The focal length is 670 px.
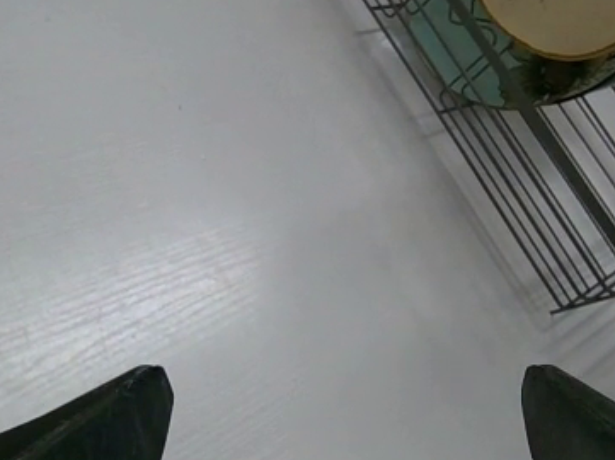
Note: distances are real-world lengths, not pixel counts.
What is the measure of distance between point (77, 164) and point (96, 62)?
0.08 meters

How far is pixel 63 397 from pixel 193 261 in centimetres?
11.3

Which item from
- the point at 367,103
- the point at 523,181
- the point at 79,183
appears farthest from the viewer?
the point at 523,181

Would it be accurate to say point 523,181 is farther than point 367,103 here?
Yes

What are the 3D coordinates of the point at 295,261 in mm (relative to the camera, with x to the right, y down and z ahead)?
(-7, 22, 456)

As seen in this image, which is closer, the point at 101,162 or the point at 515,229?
the point at 101,162

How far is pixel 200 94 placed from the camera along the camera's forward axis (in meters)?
0.49

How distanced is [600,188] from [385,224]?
0.28 meters

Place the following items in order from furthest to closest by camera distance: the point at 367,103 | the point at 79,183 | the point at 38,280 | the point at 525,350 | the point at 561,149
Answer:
1. the point at 367,103
2. the point at 525,350
3. the point at 561,149
4. the point at 79,183
5. the point at 38,280

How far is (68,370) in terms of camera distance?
36.2 centimetres

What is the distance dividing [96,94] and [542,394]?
39.1cm

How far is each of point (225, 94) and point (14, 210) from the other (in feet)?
0.57

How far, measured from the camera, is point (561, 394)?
11.7cm

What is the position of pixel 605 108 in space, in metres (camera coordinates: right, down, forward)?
(0.331, -0.135, 0.728)

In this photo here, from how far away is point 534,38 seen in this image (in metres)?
0.52

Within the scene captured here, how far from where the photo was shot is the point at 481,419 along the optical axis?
457 millimetres

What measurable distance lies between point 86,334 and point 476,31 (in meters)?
0.34

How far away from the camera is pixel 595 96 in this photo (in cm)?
72.9

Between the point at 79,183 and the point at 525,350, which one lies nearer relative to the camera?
the point at 79,183

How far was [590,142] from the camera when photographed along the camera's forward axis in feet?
2.25

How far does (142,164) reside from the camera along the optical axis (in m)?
0.44

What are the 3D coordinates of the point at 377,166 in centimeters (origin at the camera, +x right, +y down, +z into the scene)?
(5.6, -4.9, 53.1)

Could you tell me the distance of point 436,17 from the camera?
22.74 inches
